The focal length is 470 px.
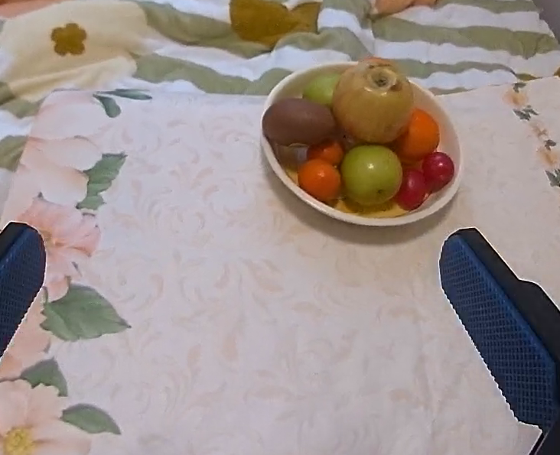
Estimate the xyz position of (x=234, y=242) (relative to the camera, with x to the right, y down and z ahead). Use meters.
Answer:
(-0.038, 0.013, 0.398)

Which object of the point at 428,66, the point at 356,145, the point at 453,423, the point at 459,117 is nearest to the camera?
the point at 453,423

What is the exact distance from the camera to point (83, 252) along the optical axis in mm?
373

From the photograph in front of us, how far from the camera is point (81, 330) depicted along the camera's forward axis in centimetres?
34.1

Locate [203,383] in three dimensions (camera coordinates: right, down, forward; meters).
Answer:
(-0.053, 0.119, 0.336)

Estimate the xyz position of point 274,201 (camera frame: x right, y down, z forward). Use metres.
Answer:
(-0.005, -0.023, 0.424)

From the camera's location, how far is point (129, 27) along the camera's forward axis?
75.1cm

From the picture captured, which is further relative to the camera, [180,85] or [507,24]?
[507,24]

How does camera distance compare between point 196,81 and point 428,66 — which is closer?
point 196,81

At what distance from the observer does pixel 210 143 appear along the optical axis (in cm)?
44.9

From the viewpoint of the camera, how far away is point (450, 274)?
0.117 meters

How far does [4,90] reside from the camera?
0.677 m

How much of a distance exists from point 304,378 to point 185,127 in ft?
0.874

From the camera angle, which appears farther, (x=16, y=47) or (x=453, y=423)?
(x=16, y=47)

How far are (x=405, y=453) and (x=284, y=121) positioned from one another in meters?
0.290

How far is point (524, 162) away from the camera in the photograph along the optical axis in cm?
47.9

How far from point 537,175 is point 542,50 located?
0.603 metres

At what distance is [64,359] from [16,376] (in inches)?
1.68

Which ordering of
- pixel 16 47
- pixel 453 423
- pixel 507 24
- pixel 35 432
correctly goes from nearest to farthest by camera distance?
pixel 35 432, pixel 453 423, pixel 16 47, pixel 507 24

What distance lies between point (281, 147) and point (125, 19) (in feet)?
1.649

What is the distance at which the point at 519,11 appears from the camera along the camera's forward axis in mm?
941

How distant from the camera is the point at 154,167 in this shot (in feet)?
1.398

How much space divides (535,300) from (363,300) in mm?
301
